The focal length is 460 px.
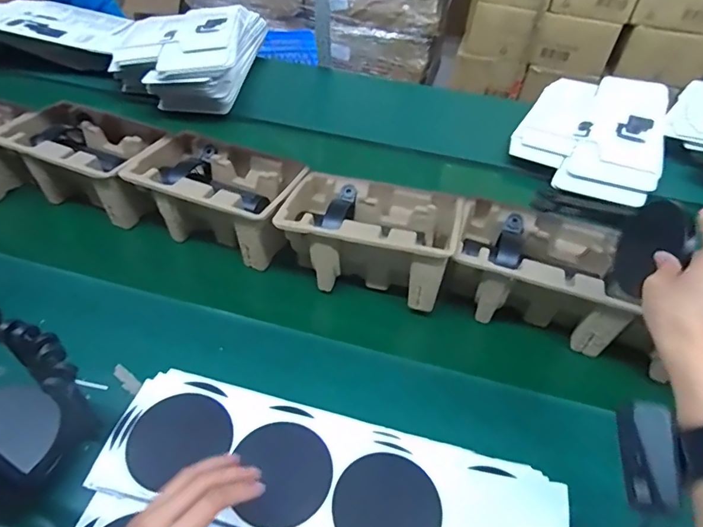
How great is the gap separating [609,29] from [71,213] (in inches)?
67.07

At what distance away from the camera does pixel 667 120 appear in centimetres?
102.1

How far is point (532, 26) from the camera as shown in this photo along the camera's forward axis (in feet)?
5.256

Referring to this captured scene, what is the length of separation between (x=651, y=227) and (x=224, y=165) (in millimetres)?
545

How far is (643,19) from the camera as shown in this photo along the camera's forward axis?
150.1cm

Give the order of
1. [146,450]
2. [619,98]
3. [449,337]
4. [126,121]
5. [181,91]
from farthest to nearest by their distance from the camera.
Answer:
[619,98]
[181,91]
[126,121]
[449,337]
[146,450]

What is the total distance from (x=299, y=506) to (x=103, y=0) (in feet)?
5.751

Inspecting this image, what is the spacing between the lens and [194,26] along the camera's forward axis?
107.3 centimetres

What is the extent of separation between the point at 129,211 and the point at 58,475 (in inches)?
15.39

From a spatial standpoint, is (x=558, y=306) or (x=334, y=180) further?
(x=334, y=180)

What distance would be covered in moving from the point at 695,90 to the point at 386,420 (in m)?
1.232

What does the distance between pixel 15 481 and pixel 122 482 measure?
8.2cm

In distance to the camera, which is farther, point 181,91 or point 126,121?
point 181,91

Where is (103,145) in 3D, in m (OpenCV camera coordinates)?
(-0.385, -0.183, 0.710)

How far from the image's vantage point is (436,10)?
5.763 feet

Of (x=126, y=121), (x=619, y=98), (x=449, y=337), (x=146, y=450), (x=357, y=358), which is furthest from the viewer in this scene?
(x=619, y=98)

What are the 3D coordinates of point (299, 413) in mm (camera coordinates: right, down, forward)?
(-54, 155, 469)

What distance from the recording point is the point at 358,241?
1.798 ft

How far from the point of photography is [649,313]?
0.373 meters

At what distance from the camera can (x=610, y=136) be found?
0.935 metres

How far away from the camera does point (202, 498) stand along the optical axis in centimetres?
32.9

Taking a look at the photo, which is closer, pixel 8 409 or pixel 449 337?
pixel 8 409

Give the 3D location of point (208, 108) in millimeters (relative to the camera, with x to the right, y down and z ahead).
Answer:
(-302, -326, 967)
